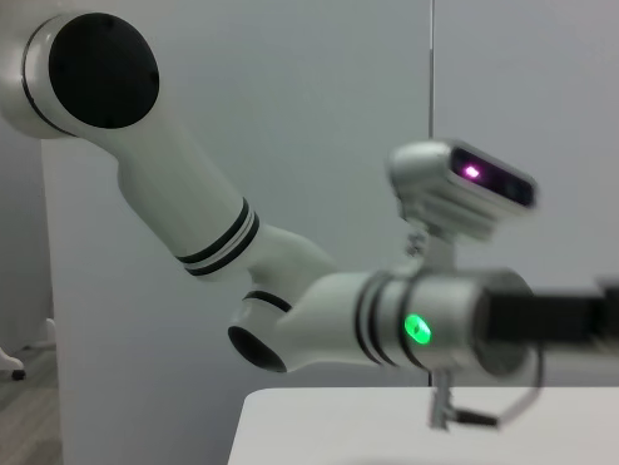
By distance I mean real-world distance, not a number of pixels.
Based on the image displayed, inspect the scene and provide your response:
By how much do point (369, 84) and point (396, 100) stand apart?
3.2 cm

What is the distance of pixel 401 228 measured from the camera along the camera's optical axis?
0.779 metres

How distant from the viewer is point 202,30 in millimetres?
742

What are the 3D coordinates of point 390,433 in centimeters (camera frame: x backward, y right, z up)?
(-66.0, 7.0, -17.3)

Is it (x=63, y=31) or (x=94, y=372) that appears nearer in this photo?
(x=63, y=31)

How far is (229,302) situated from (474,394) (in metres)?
0.263

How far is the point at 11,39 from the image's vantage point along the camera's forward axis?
1.382 feet

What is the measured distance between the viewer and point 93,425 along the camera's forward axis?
0.826 metres

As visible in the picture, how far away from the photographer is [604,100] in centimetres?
75.3

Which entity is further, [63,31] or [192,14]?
[192,14]

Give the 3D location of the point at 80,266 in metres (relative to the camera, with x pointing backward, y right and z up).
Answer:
(-0.793, -0.238, -0.035)

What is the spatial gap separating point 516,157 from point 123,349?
1.491 ft

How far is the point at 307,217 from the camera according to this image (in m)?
0.779

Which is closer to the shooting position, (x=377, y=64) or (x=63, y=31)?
(x=63, y=31)

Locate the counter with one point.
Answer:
(397, 456)

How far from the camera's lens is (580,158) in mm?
764

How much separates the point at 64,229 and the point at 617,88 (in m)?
0.573

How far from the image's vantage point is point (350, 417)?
2.262ft
